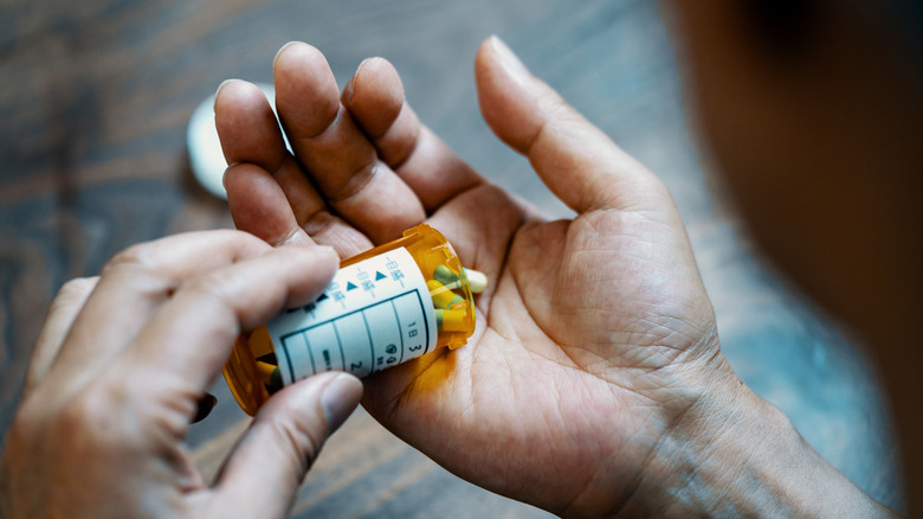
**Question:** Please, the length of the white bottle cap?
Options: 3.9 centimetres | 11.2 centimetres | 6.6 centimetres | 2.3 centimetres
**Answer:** 3.9 centimetres

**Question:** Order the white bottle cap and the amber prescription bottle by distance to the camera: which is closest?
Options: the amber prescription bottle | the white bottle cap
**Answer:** the amber prescription bottle

